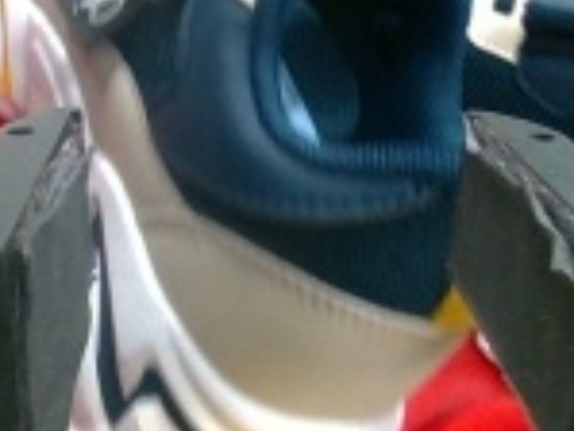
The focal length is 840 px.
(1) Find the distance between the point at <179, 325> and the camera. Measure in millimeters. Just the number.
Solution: 158
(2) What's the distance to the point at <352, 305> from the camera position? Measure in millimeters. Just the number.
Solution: 145
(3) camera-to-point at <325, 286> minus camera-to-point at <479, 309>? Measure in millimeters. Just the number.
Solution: 38
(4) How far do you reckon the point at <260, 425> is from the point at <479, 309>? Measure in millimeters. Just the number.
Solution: 65
